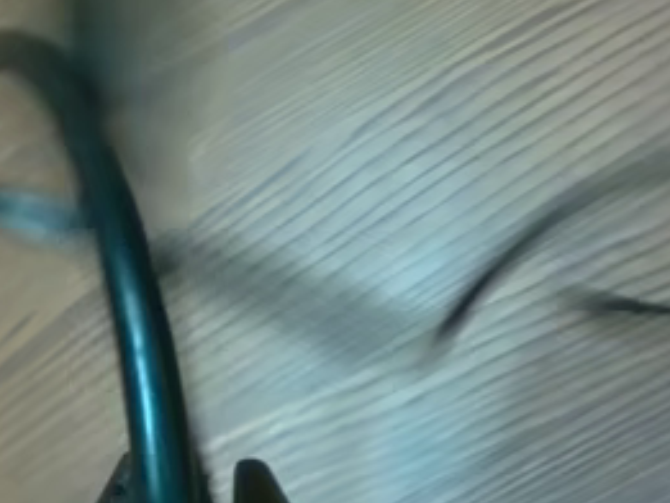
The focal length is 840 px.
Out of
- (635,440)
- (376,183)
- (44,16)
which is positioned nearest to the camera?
(635,440)

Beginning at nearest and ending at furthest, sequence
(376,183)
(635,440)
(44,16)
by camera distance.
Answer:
(635,440) → (376,183) → (44,16)

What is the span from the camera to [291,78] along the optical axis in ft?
1.622

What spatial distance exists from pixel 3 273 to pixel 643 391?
0.372m

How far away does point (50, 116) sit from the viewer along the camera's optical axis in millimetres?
516

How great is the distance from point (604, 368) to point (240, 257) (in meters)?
0.203

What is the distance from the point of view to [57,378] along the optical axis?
0.497 m

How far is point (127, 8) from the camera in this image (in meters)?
0.515

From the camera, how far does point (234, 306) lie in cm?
48.6

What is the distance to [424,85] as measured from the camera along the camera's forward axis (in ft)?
1.582

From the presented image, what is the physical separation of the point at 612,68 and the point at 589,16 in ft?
0.104

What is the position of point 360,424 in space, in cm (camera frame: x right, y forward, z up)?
(1.2, 47.0, -9.4)

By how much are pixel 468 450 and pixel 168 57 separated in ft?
0.944

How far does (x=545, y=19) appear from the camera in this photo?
476 millimetres

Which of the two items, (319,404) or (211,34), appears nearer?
(319,404)

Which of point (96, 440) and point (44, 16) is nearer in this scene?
point (96, 440)

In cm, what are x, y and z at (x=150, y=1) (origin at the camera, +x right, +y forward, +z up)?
(-11.8, 51.3, 16.0)

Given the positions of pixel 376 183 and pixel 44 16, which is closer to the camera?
pixel 376 183

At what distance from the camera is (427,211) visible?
475 mm

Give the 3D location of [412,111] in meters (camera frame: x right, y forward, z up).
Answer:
(0.042, 0.482, 0.080)

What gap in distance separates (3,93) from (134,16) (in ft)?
0.335

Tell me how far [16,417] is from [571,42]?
1.285 ft

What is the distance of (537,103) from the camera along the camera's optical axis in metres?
0.472
